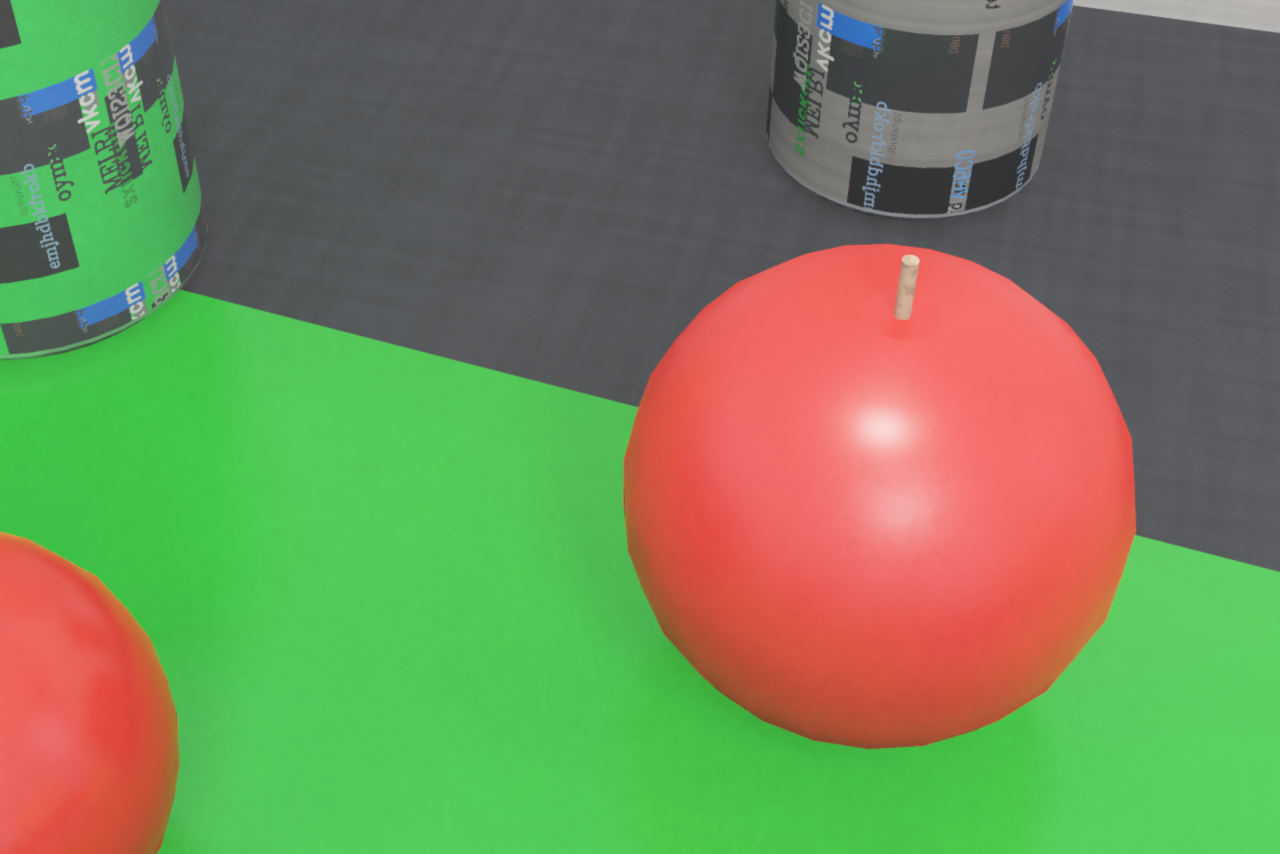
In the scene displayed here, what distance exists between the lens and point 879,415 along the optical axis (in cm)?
24.7

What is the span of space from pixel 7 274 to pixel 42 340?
1.8cm

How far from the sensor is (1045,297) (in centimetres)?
38.3

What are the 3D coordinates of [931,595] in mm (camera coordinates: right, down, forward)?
(41, 24, 246)

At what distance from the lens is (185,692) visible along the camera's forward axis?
300 mm

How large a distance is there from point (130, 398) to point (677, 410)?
142mm

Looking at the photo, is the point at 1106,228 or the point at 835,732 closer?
the point at 835,732

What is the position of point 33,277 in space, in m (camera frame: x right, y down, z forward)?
(-0.120, -0.029, 0.344)

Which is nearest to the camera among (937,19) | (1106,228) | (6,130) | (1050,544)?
(1050,544)

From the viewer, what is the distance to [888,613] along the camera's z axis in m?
0.246

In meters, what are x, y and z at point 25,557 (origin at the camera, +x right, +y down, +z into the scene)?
(-0.087, 0.018, 0.246)

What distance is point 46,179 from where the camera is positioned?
0.332 meters

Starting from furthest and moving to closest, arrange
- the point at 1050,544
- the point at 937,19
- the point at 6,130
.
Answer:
the point at 937,19, the point at 6,130, the point at 1050,544

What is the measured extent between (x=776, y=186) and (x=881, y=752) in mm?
163

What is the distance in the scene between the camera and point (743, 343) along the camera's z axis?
262mm

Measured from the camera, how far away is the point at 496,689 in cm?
30.2

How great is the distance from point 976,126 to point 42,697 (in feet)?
0.780

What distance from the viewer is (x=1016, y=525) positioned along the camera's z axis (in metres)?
0.247

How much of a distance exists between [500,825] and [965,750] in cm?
7.9

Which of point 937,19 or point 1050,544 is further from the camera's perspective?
point 937,19

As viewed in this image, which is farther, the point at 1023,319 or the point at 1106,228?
the point at 1106,228

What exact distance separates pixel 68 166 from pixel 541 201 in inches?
4.45

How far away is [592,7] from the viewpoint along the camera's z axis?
470 mm
